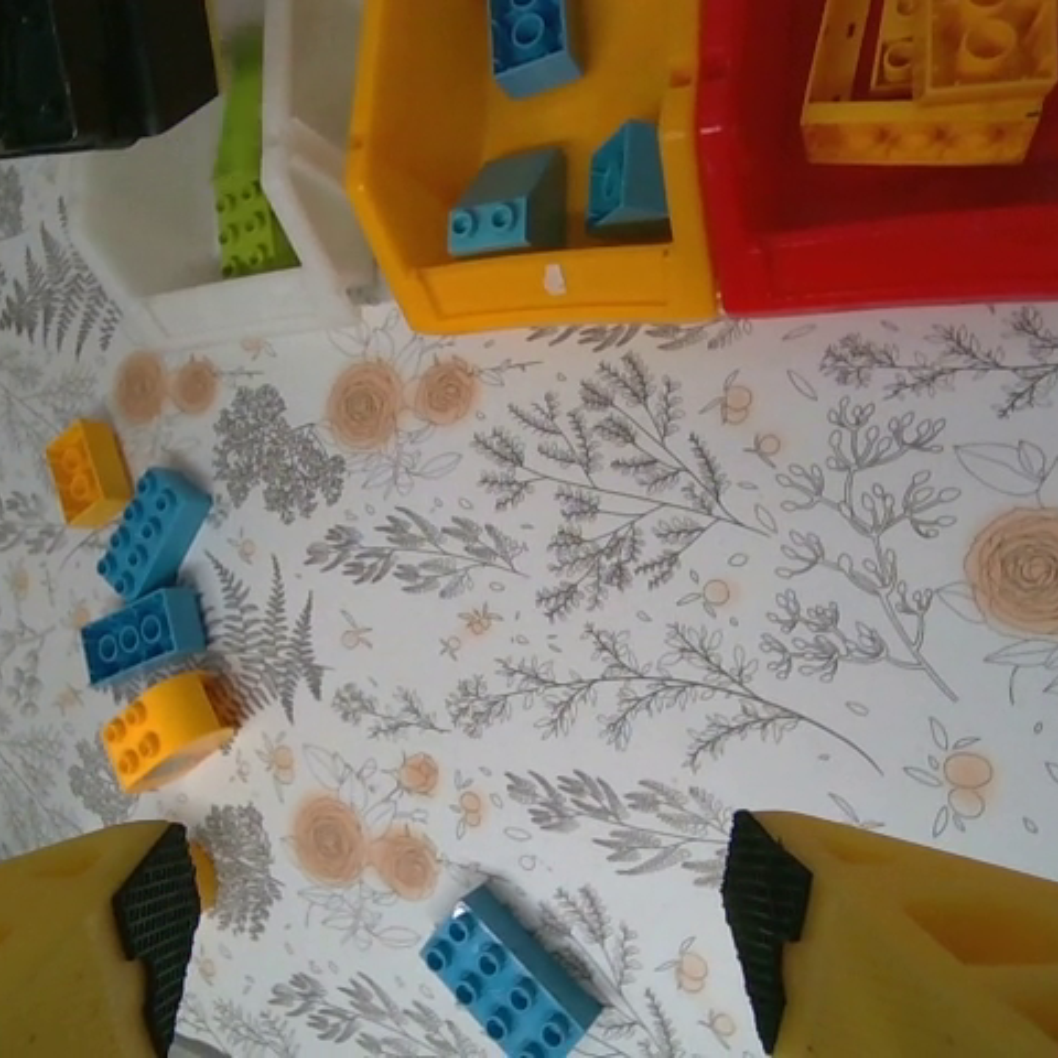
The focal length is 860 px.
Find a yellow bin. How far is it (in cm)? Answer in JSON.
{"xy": [400, 221], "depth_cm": 31.2}
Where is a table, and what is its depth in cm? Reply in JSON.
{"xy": [730, 552], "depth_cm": 30.5}
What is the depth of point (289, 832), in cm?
39.3
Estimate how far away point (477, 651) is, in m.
0.352
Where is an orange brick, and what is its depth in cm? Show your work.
Pixel: (168, 728)
Opposite edges: (112, 762), (213, 705)
Span in pixels = √((213 − 112)² + (762 − 705)²) = 116 px
Actual span ≈ 5.3 cm
Distance from the camera = focal length × actual span ÷ span in pixels = 860 × 5.3 ÷ 116 = 39.3 cm
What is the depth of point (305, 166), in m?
0.324
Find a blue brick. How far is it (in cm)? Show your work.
Pixel: (499, 975)
Opposite edges: (472, 1016), (547, 948)
Span in pixels = √((547 − 472)² + (1016 − 948)²) = 101 px
Actual span ≈ 3.8 cm
Distance from the camera = focal length × actual span ÷ span in pixels = 860 × 3.8 ÷ 101 = 32.4 cm
